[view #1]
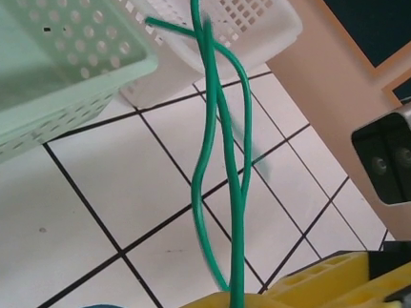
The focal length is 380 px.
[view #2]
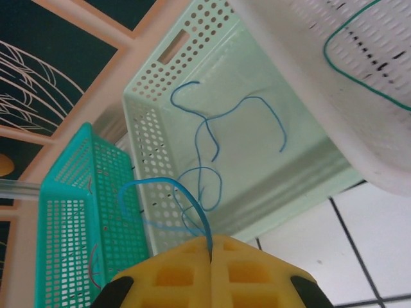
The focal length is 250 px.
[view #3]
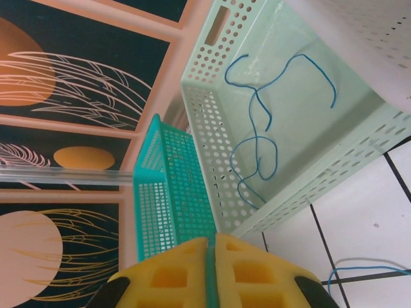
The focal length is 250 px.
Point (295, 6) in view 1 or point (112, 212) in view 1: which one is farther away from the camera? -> point (295, 6) in view 1
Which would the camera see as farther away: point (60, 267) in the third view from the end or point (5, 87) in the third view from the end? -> point (5, 87) in the third view from the end
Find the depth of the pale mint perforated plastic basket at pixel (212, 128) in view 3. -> 0.443 metres
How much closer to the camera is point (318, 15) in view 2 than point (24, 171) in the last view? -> 0.471 metres
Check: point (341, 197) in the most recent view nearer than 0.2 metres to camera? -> no
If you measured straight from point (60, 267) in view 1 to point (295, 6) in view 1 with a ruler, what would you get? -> 0.522 metres
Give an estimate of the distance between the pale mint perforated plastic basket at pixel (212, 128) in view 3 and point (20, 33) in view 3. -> 0.361 metres
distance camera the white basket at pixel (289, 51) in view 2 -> 0.226 metres
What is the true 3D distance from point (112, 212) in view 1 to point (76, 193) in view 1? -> 0.029 metres
